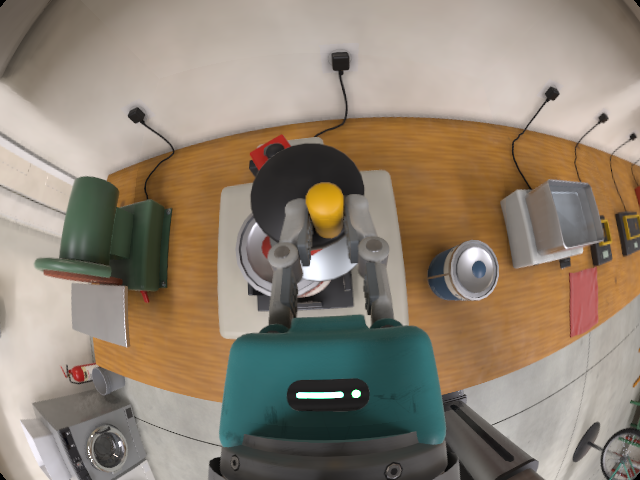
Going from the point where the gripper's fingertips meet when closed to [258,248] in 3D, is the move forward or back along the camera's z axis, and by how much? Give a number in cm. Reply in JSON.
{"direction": "forward", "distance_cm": 13.0}

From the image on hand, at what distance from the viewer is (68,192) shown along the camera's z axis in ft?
3.86

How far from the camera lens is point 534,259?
1.238ft

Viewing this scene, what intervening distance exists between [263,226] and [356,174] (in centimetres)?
6.5

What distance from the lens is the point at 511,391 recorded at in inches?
42.14

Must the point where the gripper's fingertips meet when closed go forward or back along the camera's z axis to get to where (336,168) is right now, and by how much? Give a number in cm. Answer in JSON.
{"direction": "forward", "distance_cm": 2.4}

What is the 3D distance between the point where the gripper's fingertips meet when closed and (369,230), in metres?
0.03

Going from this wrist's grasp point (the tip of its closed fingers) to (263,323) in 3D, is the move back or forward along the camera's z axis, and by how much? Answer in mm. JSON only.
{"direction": "forward", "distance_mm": 260}

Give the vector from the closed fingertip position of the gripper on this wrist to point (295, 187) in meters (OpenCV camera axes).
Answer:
(-0.019, -0.023, 0.023)

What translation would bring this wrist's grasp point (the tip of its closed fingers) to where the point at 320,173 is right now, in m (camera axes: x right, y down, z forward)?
(-0.004, -0.032, 0.024)

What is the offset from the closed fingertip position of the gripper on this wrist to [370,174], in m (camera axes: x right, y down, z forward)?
(0.089, -0.112, 0.303)

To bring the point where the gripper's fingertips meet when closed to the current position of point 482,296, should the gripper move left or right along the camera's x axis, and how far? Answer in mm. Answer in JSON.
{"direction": "right", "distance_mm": 281}

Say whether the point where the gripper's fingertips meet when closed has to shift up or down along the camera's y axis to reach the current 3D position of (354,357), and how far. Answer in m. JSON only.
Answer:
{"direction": "down", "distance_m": 0.038}

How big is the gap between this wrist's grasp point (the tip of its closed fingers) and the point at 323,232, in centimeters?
0.6

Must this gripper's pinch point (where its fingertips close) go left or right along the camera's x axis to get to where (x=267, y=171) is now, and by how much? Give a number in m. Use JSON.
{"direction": "left", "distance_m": 0.038}

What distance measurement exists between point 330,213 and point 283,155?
0.247 feet

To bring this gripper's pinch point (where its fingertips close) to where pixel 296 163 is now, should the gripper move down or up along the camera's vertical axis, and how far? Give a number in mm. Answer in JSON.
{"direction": "up", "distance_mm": 40}

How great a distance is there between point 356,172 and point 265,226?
0.06 m

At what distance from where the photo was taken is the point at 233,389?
49 millimetres

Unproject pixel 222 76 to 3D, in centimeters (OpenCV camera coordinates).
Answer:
(-21.3, -35.7, 40.5)
